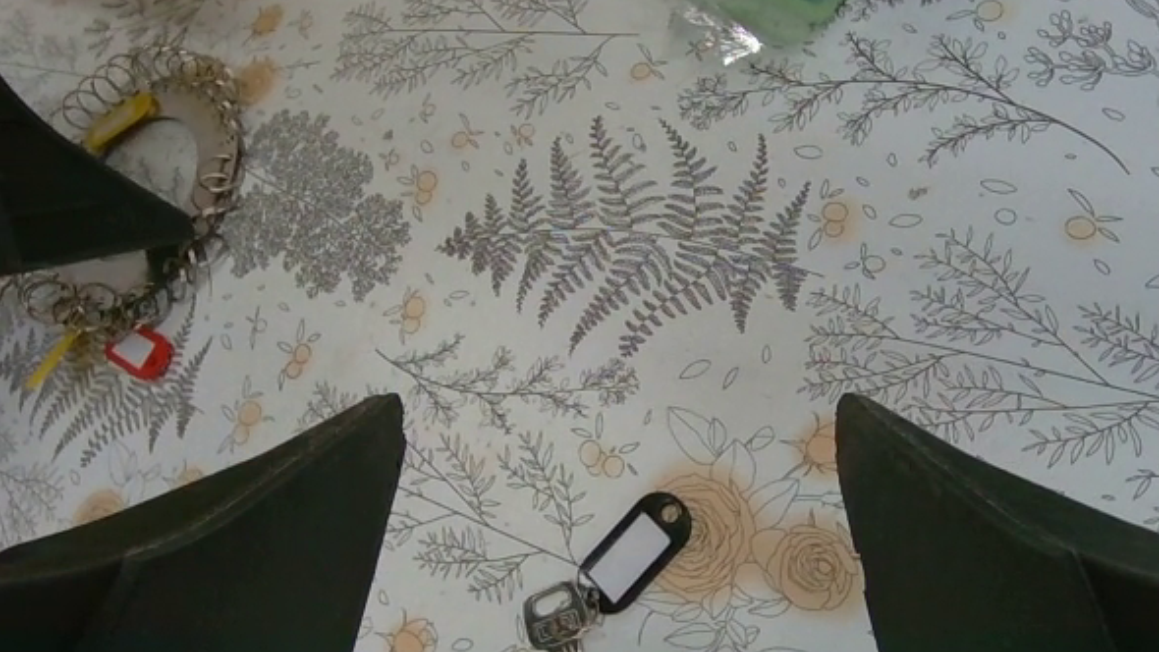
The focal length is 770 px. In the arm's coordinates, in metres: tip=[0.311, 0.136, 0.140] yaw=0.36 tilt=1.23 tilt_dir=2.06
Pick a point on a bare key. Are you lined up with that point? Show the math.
Bare key: at (558, 613)
Where the gripper would land if it went straight down: (752, 484)
Offset right in the picture: about -0.071 m
Offset up in the picture: about -0.042 m
Picture right, in the arm's axes = (cos(yaw), sin(yaw)) = (cos(0.36), sin(0.36)) = (0.936, 0.352)
Picture up, in the arm's axes = (-sin(yaw), cos(yaw)) = (-0.352, 0.936)
Move = offset right * picture right + offset up * picture up = -0.071 * (0.936, 0.352) + (-0.042) * (-0.352, 0.936) = (-0.052, -0.064) m
Goal = tip + move = (0.311, 0.136) + (-0.052, -0.064) = (0.259, 0.072) m
Length of the move = sqrt((-0.052)^2 + (-0.064)^2) = 0.082 m
Lined up (within 0.02 m)? 0.082 >= 0.02, so no
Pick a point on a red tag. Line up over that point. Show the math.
Red tag: at (144, 354)
Where the gripper would land if it went straight down: (752, 484)
Offset right in the picture: about -0.298 m
Offset up in the picture: about 0.075 m
Picture right, in the arm's axes = (cos(yaw), sin(yaw)) = (cos(0.36), sin(0.36)) = (0.936, 0.352)
Picture up, in the arm's axes = (-sin(yaw), cos(yaw)) = (-0.352, 0.936)
Move = offset right * picture right + offset up * picture up = -0.298 * (0.936, 0.352) + 0.075 * (-0.352, 0.936) = (-0.305, -0.035) m
Goal = tip + move = (0.311, 0.136) + (-0.305, -0.035) = (0.006, 0.101) m
Length of the move = sqrt((-0.305)^2 + (-0.035)^2) = 0.307 m
Lined up already (within 0.02 m)? 0.307 >= 0.02, so no
